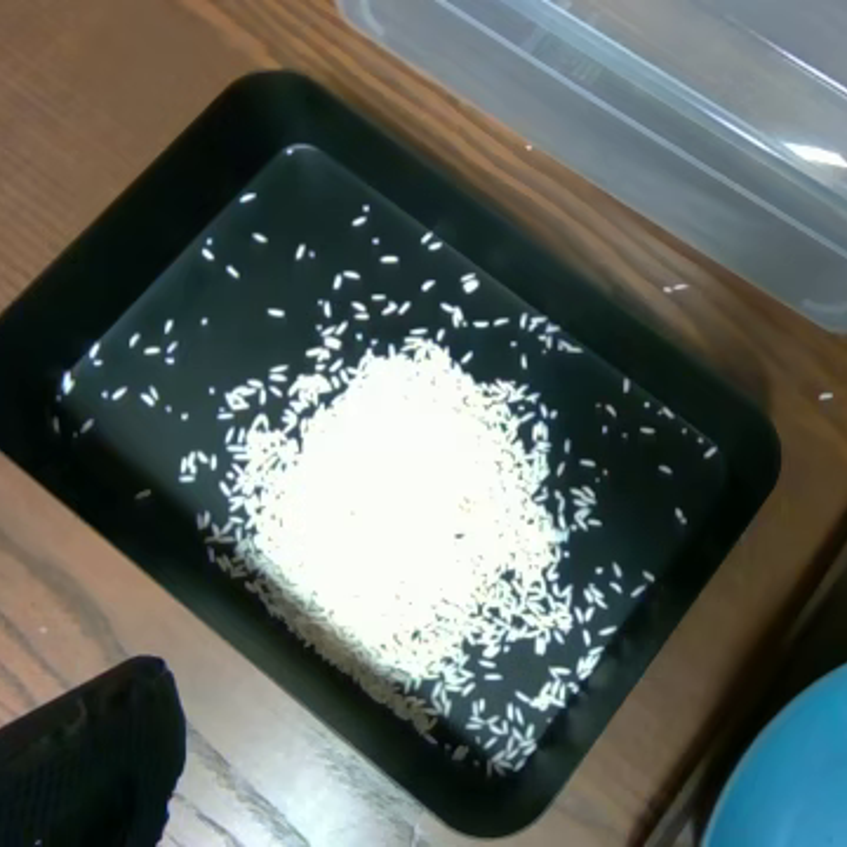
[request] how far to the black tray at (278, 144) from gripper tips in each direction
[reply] 11.7 centimeters to the left, 3.5 centimeters up and 29.1 centimeters forward.
